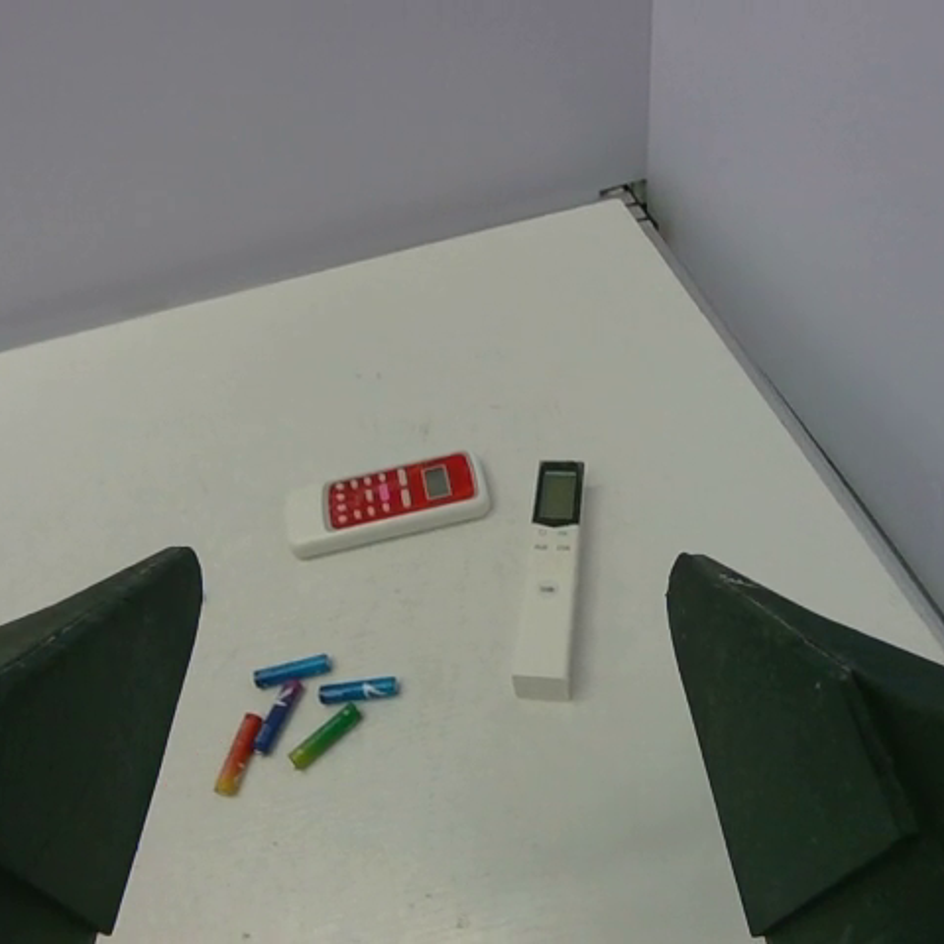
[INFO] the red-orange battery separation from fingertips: 31.3 centimeters
